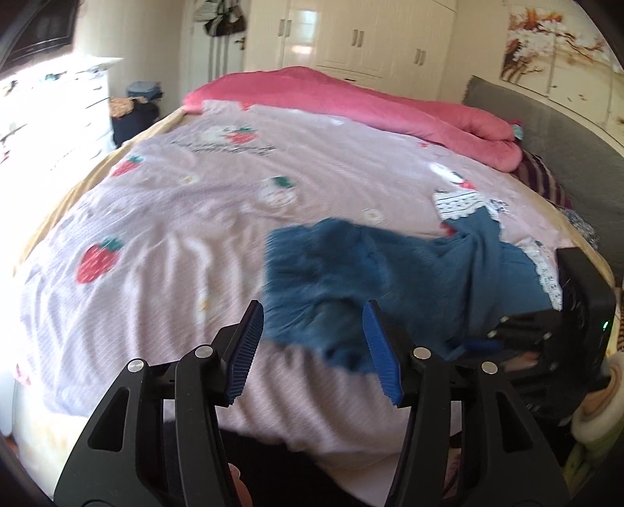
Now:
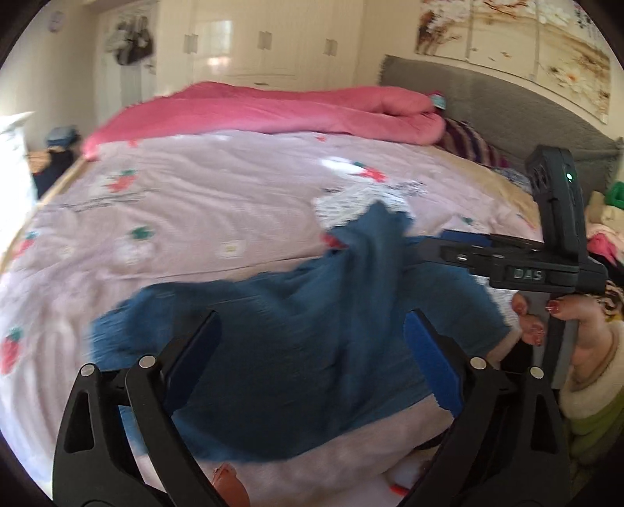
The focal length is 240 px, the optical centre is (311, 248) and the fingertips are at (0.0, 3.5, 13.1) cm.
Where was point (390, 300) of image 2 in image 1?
[496, 280]
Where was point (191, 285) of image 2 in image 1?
[366, 227]
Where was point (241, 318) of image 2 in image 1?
[404, 262]
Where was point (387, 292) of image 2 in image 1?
[495, 274]
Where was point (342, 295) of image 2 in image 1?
[470, 267]
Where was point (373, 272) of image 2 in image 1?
[486, 257]
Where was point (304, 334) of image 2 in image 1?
[451, 283]
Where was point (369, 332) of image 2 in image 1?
[484, 299]
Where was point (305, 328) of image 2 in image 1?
[453, 279]
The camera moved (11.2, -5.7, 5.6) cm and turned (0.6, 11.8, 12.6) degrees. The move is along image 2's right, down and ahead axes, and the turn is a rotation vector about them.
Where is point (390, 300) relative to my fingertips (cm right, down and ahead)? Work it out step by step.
In image 1: (496, 280)
Lens distortion: too large to triangulate
Estimated depth ≈ 23.6 cm
Right of the camera ≈ 8.2 cm
Down from the camera ≈ 5.3 cm
From the fingertips = (right, down, depth) − fingertips = (8.2, 5.3, 23.6) − (0.0, 3.5, 13.1) = (8.2, 1.8, 10.5) cm
Is that point where the fingertips would close? no
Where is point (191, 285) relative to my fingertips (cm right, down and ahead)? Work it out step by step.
In image 1: (366, 227)
Lens distortion: too large to triangulate
Estimated depth ≈ 20.1 cm
Right of the camera ≈ -11.1 cm
Down from the camera ≈ 3.4 cm
From the fingertips = (right, down, depth) − fingertips = (-11.1, 3.4, 20.1) − (0.0, 3.5, 13.1) = (-11.1, -0.1, 7.0) cm
Is that point where the fingertips would close? no
